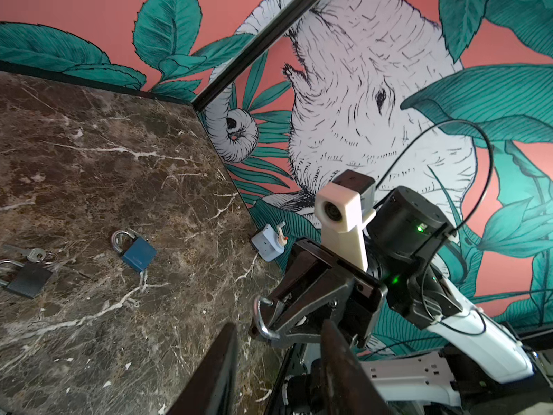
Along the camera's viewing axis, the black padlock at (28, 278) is 27.4 centimetres out.
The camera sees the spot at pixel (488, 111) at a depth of 53.7 centimetres.
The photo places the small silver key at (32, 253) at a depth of 29.1 centimetres.
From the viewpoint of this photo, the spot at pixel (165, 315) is 39.9 centimetres away.
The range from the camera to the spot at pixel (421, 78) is 56.9 centimetres.
